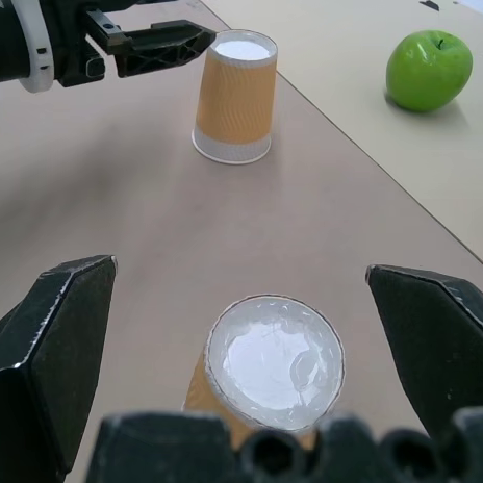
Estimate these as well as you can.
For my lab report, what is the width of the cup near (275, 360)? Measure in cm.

5.0

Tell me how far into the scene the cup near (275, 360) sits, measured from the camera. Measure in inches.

6.0

